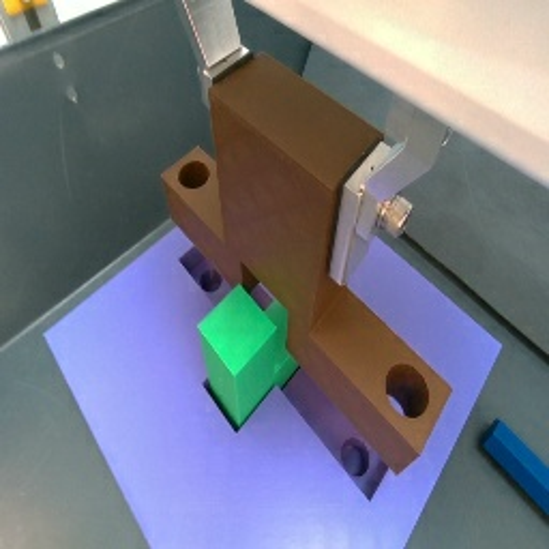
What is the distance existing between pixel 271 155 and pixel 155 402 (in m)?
0.151

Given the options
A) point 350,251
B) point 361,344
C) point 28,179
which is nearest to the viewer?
point 350,251

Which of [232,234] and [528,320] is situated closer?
[232,234]

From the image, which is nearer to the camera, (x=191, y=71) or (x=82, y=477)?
(x=82, y=477)

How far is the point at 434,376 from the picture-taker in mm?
150

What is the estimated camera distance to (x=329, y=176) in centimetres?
10.4

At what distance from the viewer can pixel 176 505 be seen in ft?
0.605

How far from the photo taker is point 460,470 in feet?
0.816

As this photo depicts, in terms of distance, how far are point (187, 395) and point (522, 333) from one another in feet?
0.984

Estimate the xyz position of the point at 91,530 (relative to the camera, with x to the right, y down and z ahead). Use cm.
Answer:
(-11.9, 13.0, 22.3)

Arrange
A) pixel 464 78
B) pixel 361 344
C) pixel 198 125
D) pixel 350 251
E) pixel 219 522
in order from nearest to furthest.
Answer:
pixel 464 78
pixel 350 251
pixel 361 344
pixel 219 522
pixel 198 125

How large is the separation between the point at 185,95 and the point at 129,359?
206 mm

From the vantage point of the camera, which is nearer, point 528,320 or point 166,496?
point 166,496

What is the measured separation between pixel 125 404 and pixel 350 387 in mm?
141

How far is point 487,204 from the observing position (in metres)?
0.309

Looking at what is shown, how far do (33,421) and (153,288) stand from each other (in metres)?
0.122

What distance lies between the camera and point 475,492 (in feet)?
0.794

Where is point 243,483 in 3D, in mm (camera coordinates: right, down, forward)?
(-14, 90, 191)

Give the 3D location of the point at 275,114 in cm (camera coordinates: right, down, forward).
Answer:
(0.3, -4.3, 11.9)

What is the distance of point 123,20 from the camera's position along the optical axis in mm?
272

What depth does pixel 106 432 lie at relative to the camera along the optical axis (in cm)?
20.1

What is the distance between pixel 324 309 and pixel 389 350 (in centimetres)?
3.3

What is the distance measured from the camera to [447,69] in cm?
6.5
